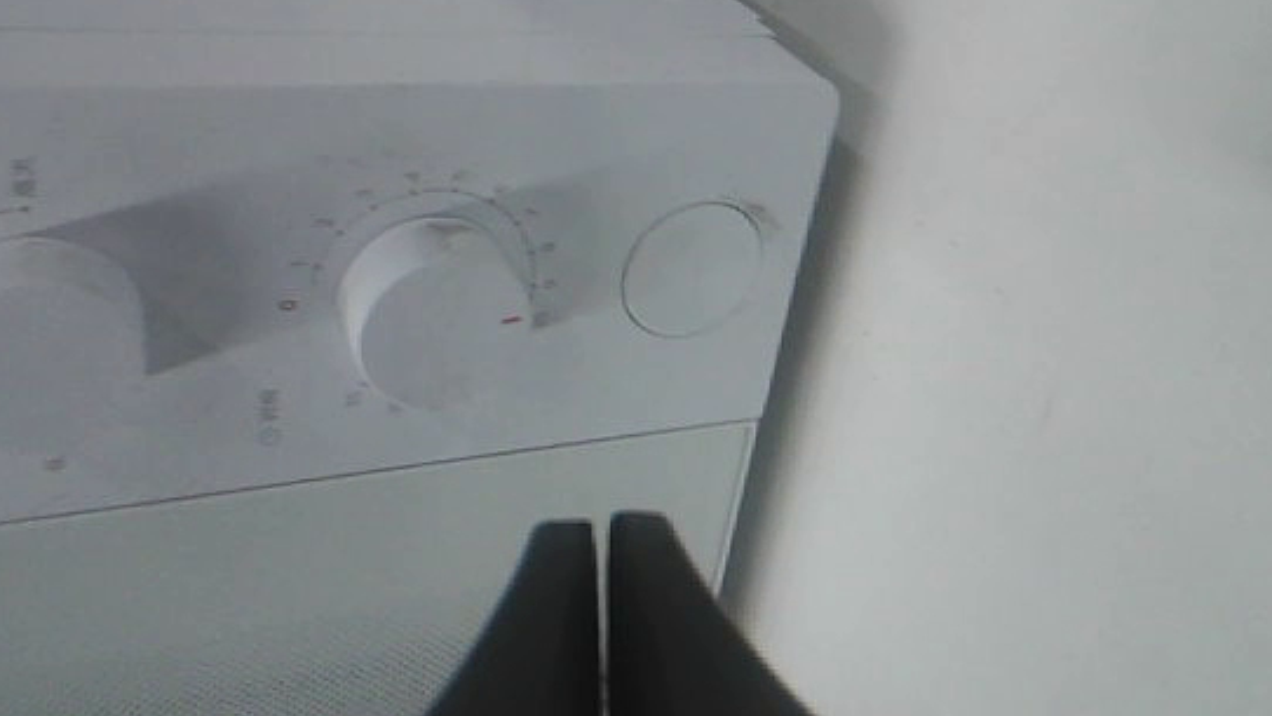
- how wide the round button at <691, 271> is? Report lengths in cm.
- The width of the round button at <691, 271> is 3.4 centimeters.
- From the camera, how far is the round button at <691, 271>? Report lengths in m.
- Relative to the camera, the round button at <691, 271> sits at a depth of 0.265 meters.
